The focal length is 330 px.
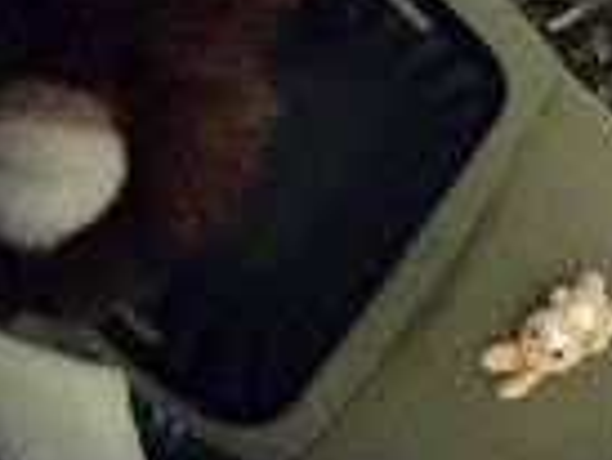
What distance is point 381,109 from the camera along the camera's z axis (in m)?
0.365

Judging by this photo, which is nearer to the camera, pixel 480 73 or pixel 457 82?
pixel 480 73

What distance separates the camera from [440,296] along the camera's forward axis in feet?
1.328

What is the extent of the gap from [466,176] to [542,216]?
0.137 metres

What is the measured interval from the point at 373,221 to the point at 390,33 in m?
0.197

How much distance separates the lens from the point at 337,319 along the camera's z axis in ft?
0.878

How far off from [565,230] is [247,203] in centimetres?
42.3

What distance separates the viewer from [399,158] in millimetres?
371

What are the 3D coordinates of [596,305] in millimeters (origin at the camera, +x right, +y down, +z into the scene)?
(337, 136, 339)

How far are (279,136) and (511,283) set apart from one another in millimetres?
343

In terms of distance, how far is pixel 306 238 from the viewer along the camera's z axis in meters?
0.381

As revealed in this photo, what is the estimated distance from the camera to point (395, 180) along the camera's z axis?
0.352 meters

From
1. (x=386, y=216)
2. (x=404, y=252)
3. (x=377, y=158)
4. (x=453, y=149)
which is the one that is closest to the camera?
(x=404, y=252)

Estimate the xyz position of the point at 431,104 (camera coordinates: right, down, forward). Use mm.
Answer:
(140, -140, 353)

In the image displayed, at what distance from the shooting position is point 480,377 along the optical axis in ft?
1.365

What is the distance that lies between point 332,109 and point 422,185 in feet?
0.481

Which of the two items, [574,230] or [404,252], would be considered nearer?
[404,252]

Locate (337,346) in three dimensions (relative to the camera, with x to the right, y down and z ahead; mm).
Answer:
(17, 81, 249)

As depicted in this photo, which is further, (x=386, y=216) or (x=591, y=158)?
(x=591, y=158)

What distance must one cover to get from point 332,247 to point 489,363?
0.240 m

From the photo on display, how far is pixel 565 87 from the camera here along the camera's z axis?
38.2 centimetres

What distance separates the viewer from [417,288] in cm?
40.1

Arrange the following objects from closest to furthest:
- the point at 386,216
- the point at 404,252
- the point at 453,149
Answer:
1. the point at 404,252
2. the point at 453,149
3. the point at 386,216
